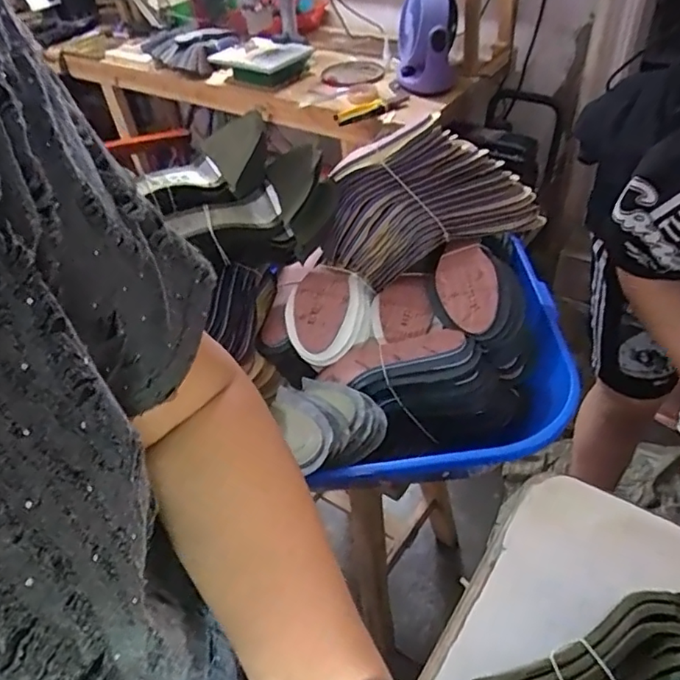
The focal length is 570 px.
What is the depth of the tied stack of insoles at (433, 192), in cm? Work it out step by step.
Endpoints: (324, 264), (527, 186)
Actual span ≈ 30.3 cm
Apparent span = √((527 − 324)² + (264 − 186)²) = 217 px
Distance from the camera = focal length × actual span ÷ apparent span = 570 × 30.3 ÷ 217 = 79.6 cm
